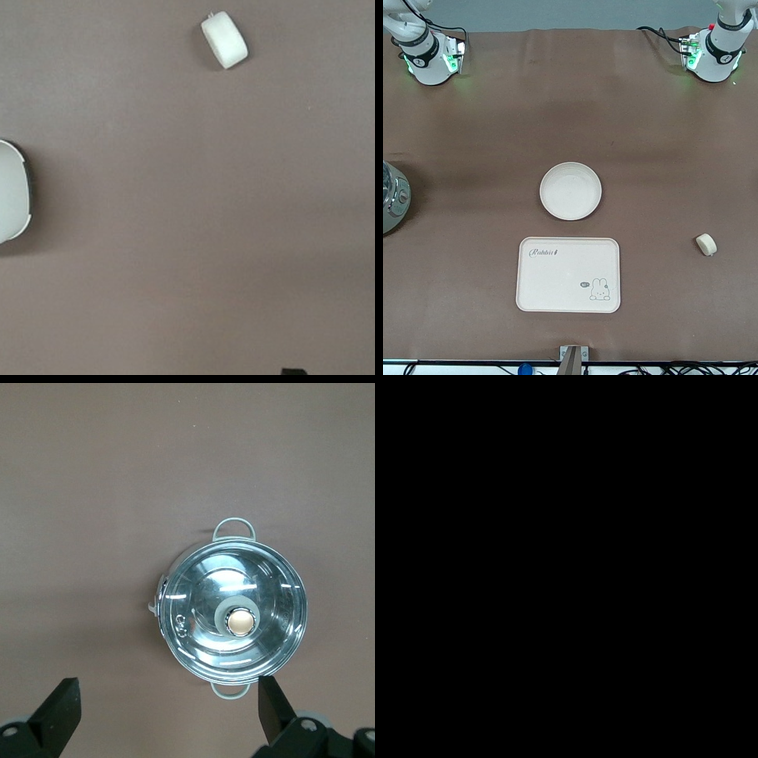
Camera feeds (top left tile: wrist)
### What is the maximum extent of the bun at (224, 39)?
Judging from the image, the bun at (224, 39) is about 6.7 cm long.

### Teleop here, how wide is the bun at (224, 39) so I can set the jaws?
The real width of the bun at (224, 39) is roughly 3.9 cm.

